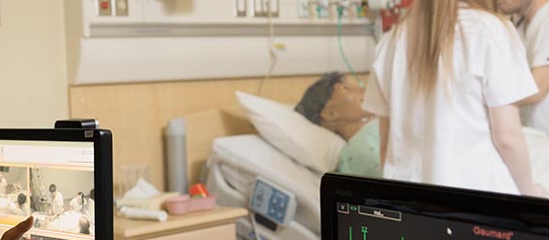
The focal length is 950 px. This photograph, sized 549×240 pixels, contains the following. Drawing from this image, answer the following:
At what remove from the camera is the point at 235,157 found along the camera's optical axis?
10.5 ft

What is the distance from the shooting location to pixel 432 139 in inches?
84.1

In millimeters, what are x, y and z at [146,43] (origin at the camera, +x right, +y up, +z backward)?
(-440, 263, -3293)

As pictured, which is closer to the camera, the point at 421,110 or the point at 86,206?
the point at 86,206

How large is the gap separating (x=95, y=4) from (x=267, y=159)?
2.47ft

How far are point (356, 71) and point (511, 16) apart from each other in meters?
1.00

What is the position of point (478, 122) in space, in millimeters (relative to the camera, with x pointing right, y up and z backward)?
(441, -6, -2052)

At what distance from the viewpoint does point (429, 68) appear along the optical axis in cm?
213

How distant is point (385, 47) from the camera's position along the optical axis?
2.30 m

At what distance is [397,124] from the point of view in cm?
223

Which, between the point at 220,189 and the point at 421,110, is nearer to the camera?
the point at 421,110

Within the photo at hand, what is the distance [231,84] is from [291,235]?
0.80 metres

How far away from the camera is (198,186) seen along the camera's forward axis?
3.12 metres

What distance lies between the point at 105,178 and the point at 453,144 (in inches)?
40.0

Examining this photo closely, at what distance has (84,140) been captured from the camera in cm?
130

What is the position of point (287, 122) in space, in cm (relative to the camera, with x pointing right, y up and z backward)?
(4, -1, -316)

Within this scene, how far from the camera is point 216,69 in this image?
346cm

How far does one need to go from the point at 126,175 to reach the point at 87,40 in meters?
0.47

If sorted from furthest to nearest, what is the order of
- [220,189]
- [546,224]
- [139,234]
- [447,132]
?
[220,189] → [139,234] → [447,132] → [546,224]

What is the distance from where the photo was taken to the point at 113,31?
3.18 m

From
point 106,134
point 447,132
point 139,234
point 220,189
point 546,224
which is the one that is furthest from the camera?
point 220,189

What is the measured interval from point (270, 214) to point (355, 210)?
2.08 meters

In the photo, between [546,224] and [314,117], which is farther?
[314,117]
